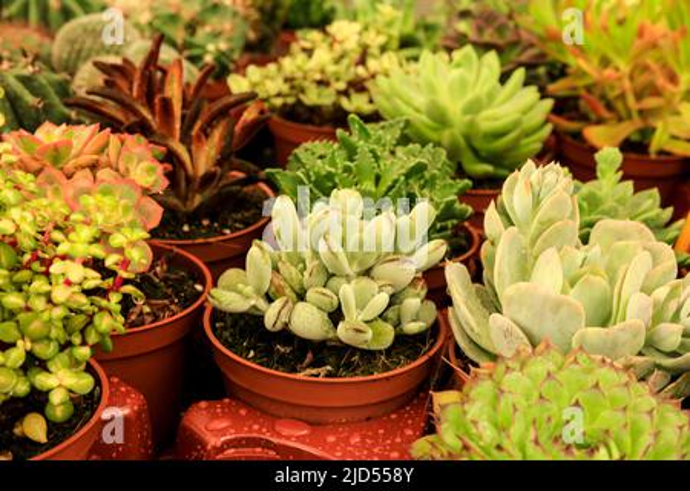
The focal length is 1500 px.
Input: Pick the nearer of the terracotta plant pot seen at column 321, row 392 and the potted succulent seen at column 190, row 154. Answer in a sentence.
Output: The nearer to the camera, of the terracotta plant pot seen at column 321, row 392 and the potted succulent seen at column 190, row 154, is the terracotta plant pot.
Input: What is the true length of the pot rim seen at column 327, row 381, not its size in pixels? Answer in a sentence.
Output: The real-world length of the pot rim seen at column 327, row 381 comes to approximately 9 cm.
